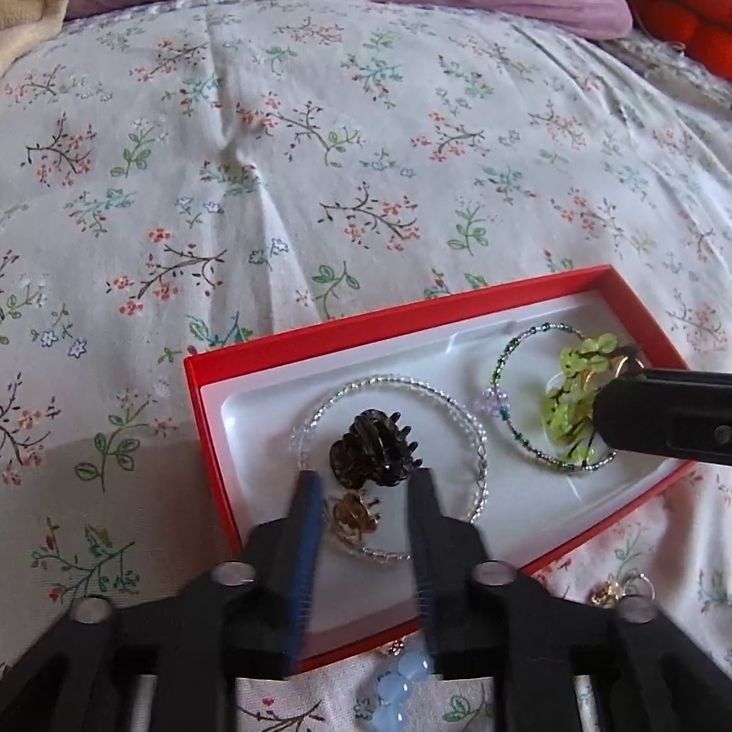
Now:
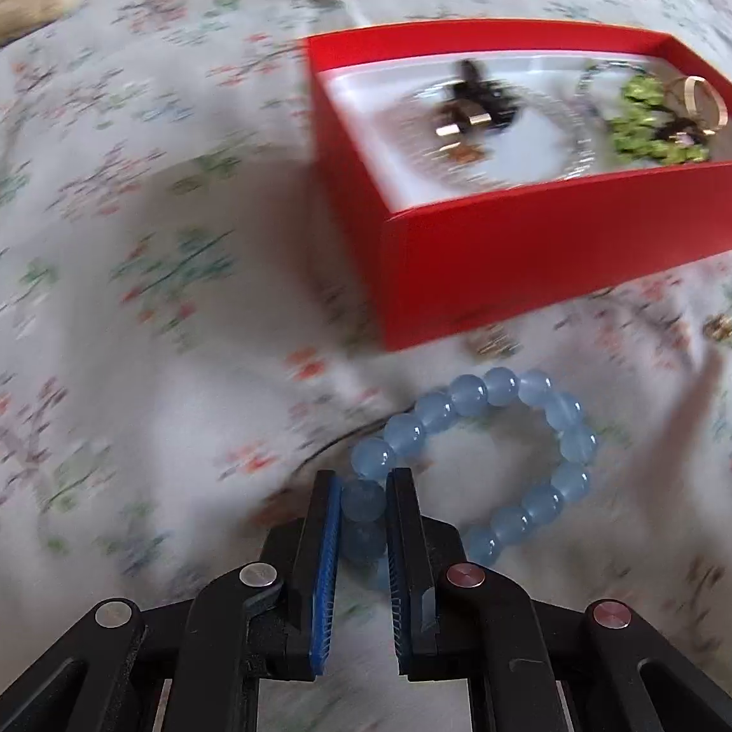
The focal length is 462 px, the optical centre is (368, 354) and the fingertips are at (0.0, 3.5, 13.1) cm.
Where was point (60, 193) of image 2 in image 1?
out of view
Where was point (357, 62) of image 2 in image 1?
[246, 372]
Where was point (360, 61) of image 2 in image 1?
[249, 370]
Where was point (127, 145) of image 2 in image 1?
[25, 382]
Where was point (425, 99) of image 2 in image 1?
[317, 428]
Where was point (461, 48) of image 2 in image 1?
[368, 339]
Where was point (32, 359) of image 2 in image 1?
out of view
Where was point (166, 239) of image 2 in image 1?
[76, 534]
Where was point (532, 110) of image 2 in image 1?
[435, 417]
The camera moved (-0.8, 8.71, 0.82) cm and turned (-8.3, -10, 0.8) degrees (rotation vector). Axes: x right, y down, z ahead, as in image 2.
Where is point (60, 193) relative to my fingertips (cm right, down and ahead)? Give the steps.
Match in image 1: out of view, so can't triangulate
Depth by eye ≈ 17.1 cm
Right of the camera ≈ -14.4 cm
Down from the camera ≈ -7.5 cm
From the fingertips = (right, down, depth) - fingertips = (-14.4, -7.5, 17.1) - (0.0, 3.5, 13.1) = (-14.4, -11.0, 4.0) cm
Between the fingers? no
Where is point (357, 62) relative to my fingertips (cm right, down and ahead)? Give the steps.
Match in image 1: (246, 372)
Lens distortion: too large to triangulate
Depth by eye ≈ 13.7 cm
Right of the camera ≈ -0.4 cm
Down from the camera ≈ -10.1 cm
From the fingertips = (right, down, depth) - fingertips = (-0.4, -10.1, 13.7) - (0.0, 3.5, 13.1) = (-0.4, -13.6, 0.6) cm
Between the fingers? no
